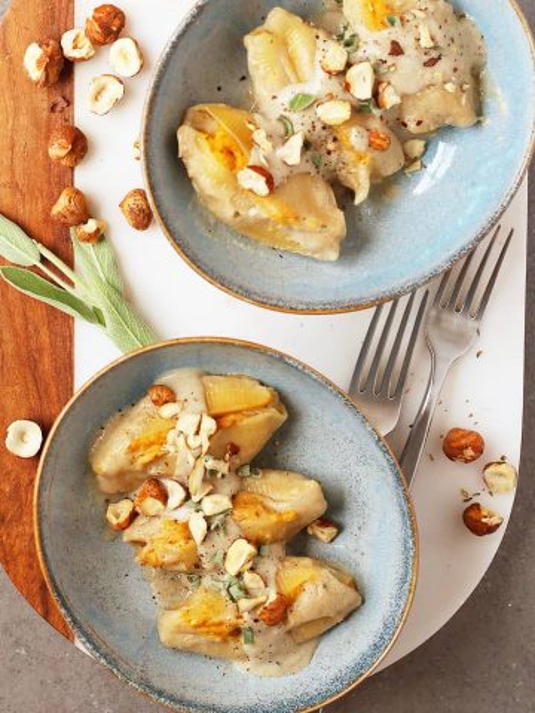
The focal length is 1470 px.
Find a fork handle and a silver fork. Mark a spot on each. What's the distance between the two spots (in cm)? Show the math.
Fork handle: at (424, 419), depth ≈ 61.3 cm
Silver fork: at (451, 339), depth ≈ 61.2 cm
Gap in the image plane ≈ 3.5 cm
Depth gap = 61.3 - 61.2 = 0.1 cm
Straight-line distance = √(gap in the image plane² + depth gap²) = √(3.5² + 0.1²) = 3.5 cm
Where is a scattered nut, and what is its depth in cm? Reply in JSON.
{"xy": [43, 63], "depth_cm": 59.3}
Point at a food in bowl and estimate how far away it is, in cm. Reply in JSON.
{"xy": [222, 523], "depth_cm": 57.5}
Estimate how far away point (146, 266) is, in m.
0.612
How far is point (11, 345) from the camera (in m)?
0.611
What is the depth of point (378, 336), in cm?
61.3
